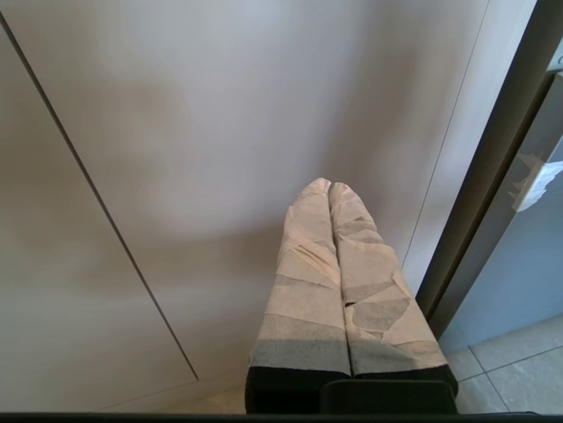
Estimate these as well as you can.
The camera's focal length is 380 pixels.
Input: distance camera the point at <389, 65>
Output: Somewhere near 16.6 in.
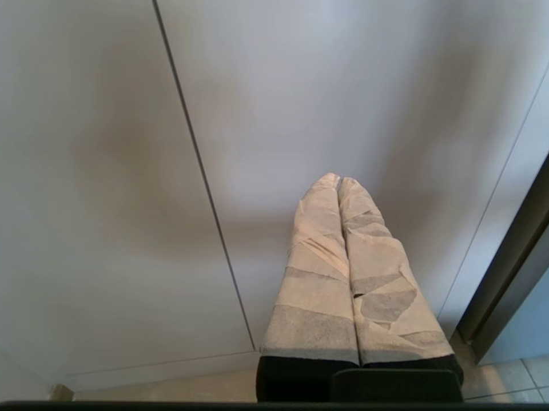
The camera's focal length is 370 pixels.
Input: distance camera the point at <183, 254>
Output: Somewhere near 24.5 in.
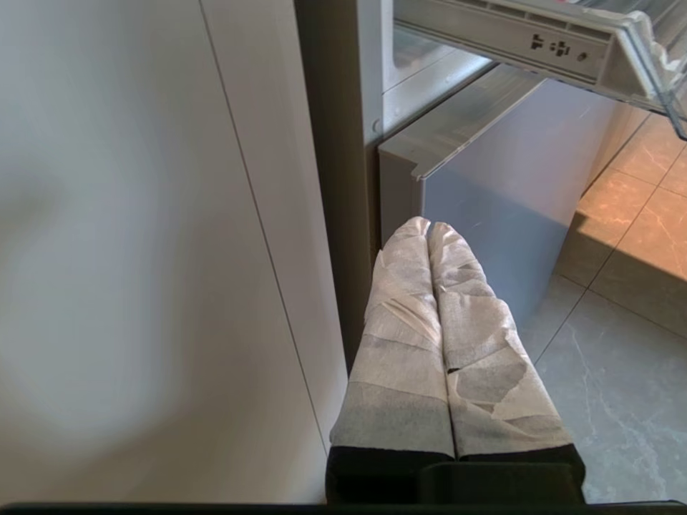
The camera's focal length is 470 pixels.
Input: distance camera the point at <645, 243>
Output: Somewhere near 51.9 in.
